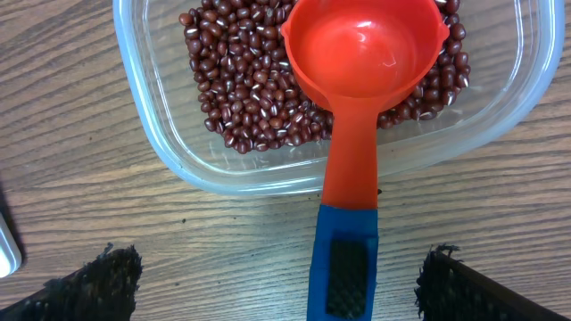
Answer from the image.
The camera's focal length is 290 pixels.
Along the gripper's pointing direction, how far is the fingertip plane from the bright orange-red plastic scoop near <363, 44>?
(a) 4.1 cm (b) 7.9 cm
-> (b)
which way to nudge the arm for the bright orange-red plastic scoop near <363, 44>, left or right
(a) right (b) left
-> (a)
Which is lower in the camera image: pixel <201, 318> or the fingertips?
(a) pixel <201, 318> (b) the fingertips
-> (a)
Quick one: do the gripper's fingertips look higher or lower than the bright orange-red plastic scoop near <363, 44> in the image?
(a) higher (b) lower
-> (b)
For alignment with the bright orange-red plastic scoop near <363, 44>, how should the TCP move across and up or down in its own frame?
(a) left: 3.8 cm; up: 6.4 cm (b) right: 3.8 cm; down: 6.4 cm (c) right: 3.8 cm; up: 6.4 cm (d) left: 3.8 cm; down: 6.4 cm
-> (c)
